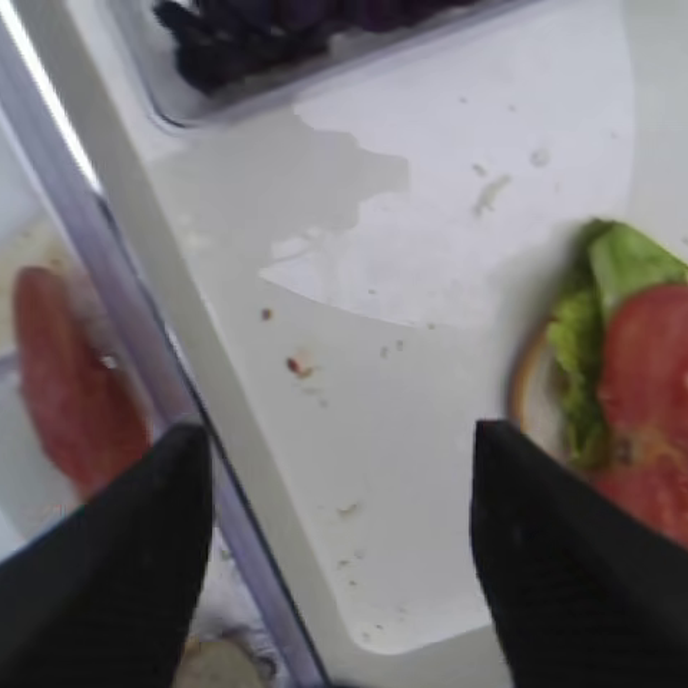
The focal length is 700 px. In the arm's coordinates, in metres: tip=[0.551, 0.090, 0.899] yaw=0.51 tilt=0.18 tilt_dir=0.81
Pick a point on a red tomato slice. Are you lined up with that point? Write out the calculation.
Red tomato slice: at (682, 376)
Spot straight below the gripper: (279, 288)
Error right in the image ≈ 0.117 m
Error up in the image ≈ -0.022 m
Image right, in the arm's axes = (cos(yaw), sin(yaw)) = (cos(0.51), sin(0.51)) = (0.873, 0.488)
Image up, in the arm's axes = (-sin(yaw), cos(yaw)) = (-0.488, 0.873)
Move = error right * image right + error up * image up = 0.117 * (0.873, 0.488) + (-0.022) * (-0.488, 0.873) = (0.113, 0.038) m
Target = tip + move = (0.551, 0.090) + (0.113, 0.038) = (0.664, 0.128) m
Distance to move = sqrt(0.113^2 + 0.038^2) = 0.119 m
Lined up (within 0.02 m)? 0.119 >= 0.02, so no
